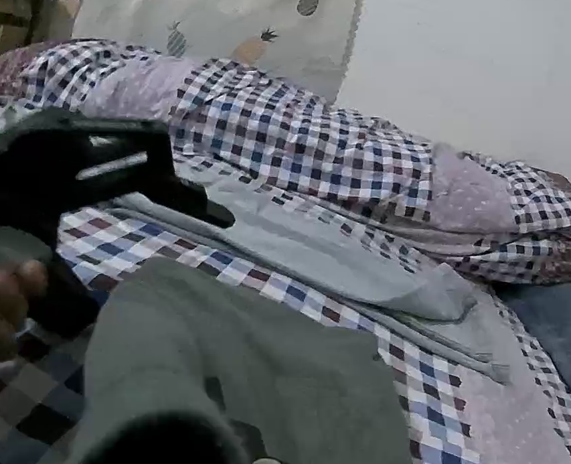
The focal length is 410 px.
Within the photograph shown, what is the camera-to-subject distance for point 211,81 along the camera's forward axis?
3.354ft

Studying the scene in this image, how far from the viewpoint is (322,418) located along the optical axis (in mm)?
270

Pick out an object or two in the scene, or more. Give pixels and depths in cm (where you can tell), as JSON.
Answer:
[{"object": "bed", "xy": [524, 461]}, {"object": "checked sheet", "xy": [442, 420], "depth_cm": 40.7}, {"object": "folded garment", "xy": [331, 246], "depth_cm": 69.9}, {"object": "rumpled matching quilt", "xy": [322, 140], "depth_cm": 99.6}]

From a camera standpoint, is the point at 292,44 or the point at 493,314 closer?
the point at 493,314

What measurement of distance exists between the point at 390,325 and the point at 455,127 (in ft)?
3.556

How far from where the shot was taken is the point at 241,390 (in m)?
0.252

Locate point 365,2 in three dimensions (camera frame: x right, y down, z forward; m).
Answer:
(0.338, -0.829, 1.323)

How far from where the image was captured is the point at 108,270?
1.252ft

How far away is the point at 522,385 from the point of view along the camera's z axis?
594 mm

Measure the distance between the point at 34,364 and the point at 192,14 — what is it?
148.4cm

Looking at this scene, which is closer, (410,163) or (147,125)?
(147,125)

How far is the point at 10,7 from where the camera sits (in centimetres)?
120.1

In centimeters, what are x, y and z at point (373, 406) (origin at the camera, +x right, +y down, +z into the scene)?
(7.6, 13.4, 30.6)

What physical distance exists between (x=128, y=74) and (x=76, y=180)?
2.985 feet

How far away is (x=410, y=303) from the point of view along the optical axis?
23.31 inches

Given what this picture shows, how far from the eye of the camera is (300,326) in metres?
0.375

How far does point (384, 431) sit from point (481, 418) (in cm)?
25.1

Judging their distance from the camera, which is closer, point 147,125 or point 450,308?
point 147,125
